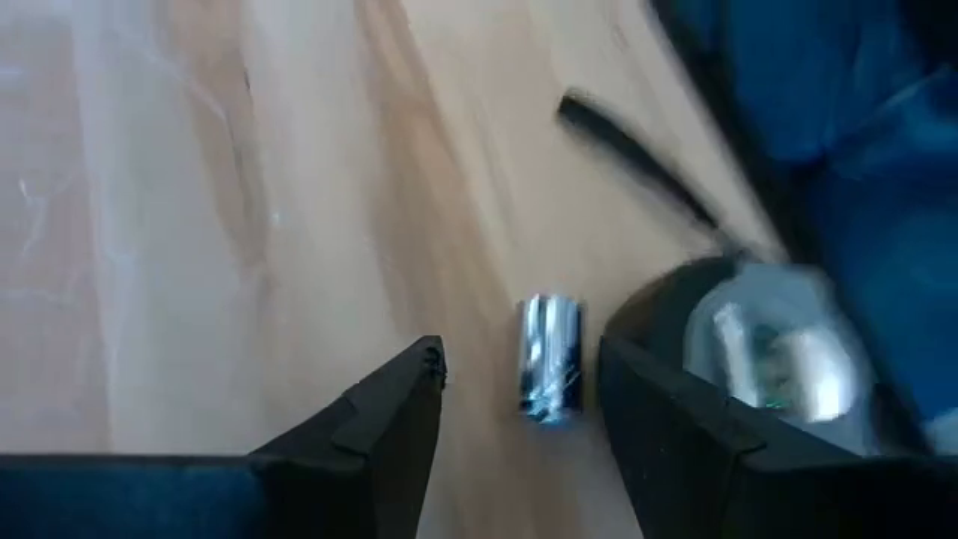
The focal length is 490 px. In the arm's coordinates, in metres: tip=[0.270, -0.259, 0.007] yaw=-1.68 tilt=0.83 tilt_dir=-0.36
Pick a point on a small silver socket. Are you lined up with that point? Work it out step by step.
Small silver socket: pixel (547, 357)
Spot straight below the gripper: (524, 360)
Gap right in the image ~ 0.005 m
Gap up in the image ~ 0.001 m
Image right, in the arm's axes = (cos(yaw), sin(yaw)) = (cos(-1.68), sin(-1.68)) = (-0.109, -0.994)
Image up, in the arm's axes = (-sin(yaw), cos(yaw)) = (0.994, -0.109)
Move = gap right * image right + gap up * image up = 0.005 * (-0.109, -0.994) + 0.001 * (0.994, -0.109) = (0.000, -0.005) m
Goal = tip + move = (0.270, -0.259) + (0.000, -0.005) = (0.270, -0.264) m
Distance to move = sqrt(0.000**2 + (-0.005)**2) = 0.005 m
Lined up (within 0.02 m)? 0.005 < 0.02, so yes
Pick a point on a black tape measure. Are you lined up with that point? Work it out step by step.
Black tape measure: pixel (764, 360)
Spot straight below the gripper: (524, 360)
Gap right in the image ~ 0.047 m
Gap up in the image ~ -0.002 m
Image right, in the arm's axes = (cos(yaw), sin(yaw)) = (cos(-1.68), sin(-1.68)) = (-0.109, -0.994)
Image up, in the arm's axes = (-sin(yaw), cos(yaw)) = (0.994, -0.109)
Move = gap right * image right + gap up * image up = 0.047 * (-0.109, -0.994) + (-0.002) * (0.994, -0.109) = (-0.007, -0.046) m
Goal = tip + move = (0.270, -0.259) + (-0.007, -0.046) = (0.263, -0.305) m
Distance to move = sqrt((-0.007)**2 + (-0.046)**2) = 0.047 m
Lined up (within 0.02 m)? 0.047 >= 0.02, so no
